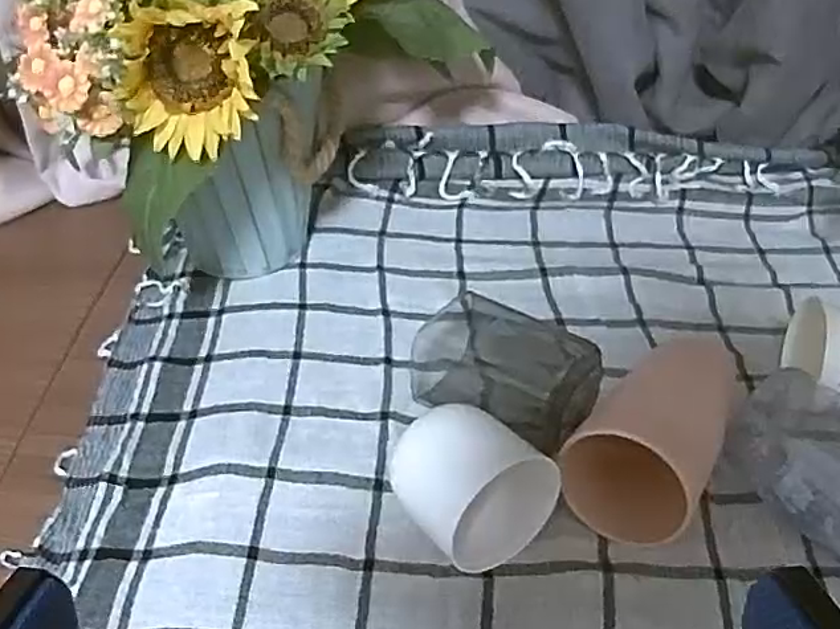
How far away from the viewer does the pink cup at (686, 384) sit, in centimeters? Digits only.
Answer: 40.3
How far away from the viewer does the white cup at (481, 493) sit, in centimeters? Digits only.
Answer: 36.2
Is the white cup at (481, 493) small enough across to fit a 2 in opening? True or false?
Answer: False.
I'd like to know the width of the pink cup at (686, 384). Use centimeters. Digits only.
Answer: 6.5
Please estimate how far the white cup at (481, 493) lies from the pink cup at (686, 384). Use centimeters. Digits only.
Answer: 12.7
